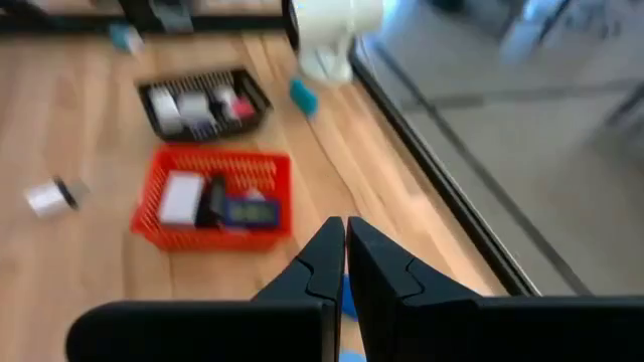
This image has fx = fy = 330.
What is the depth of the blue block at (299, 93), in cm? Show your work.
True size ≈ 6.4 cm
Opposite edges: (291, 83), (316, 112)
Apparent size = sqrt((316 - 291)^2 + (112 - 83)^2) = 38 px
Distance = focal length * true size / apparent size = 330 * 6.4 / 38 = 55.6 cm
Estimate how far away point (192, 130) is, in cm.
41.6
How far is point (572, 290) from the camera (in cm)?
136.0
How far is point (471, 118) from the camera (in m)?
2.032
